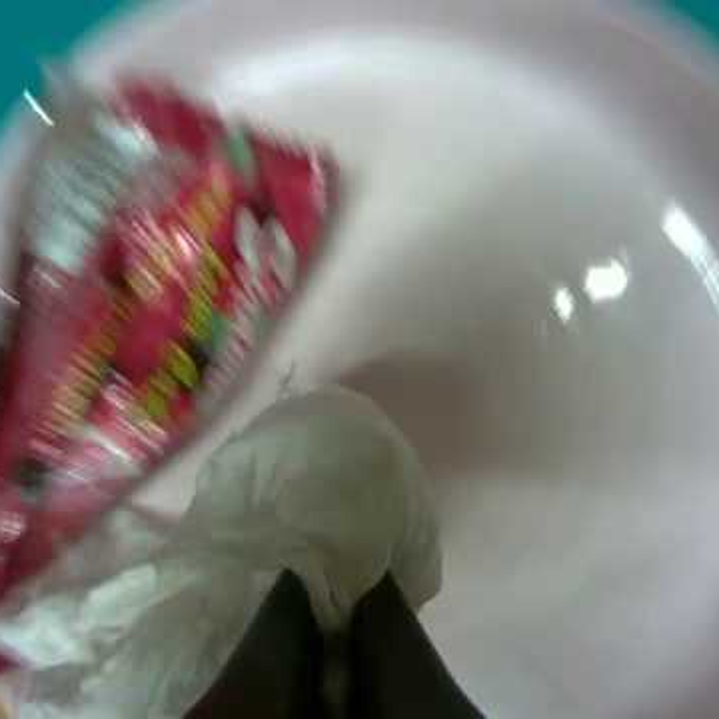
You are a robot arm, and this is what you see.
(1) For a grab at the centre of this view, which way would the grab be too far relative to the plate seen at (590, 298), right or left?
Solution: left
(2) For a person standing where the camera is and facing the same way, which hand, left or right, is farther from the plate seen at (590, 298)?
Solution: left
